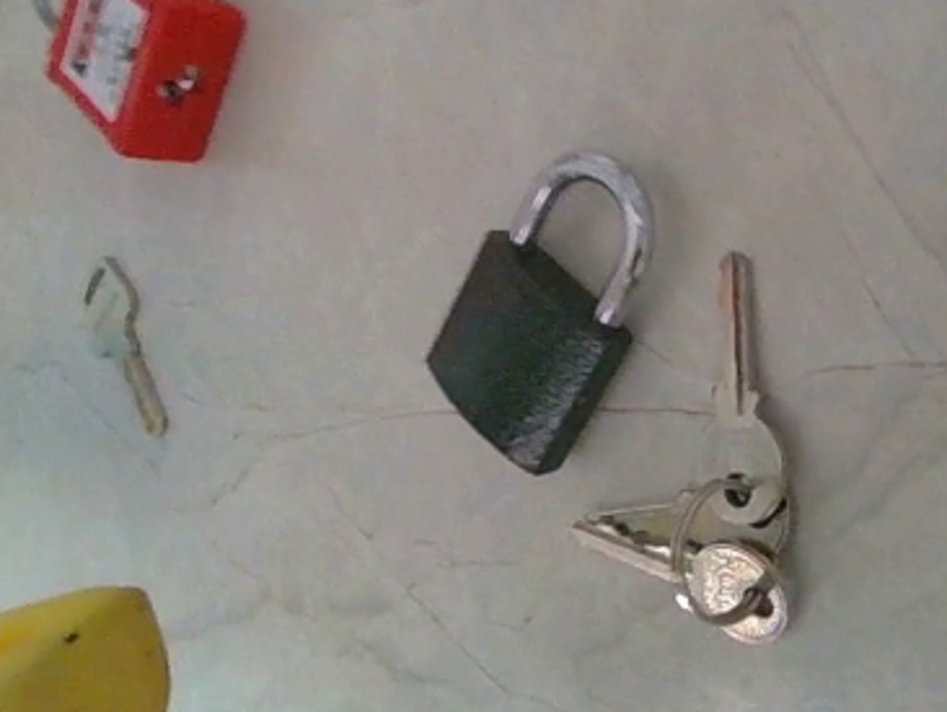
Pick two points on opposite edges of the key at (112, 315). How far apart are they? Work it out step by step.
Actual size ≈ 4.3 cm
Edge pixels: (99, 261), (137, 414)
Size in the image = √((137 − 99)² + (414 − 261)²) = 158 px
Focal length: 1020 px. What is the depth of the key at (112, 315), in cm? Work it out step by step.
Distance = focal length × actual size ÷ size in the image = 1020 × 4.3 ÷ 158 = 27.8 cm
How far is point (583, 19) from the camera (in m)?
0.174
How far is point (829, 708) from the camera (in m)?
0.145
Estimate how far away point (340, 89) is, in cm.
21.3
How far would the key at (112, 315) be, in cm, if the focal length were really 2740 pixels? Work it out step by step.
Distance = focal length × actual size ÷ size in the image = 2740 × 4.3 ÷ 158 = 74.6 cm
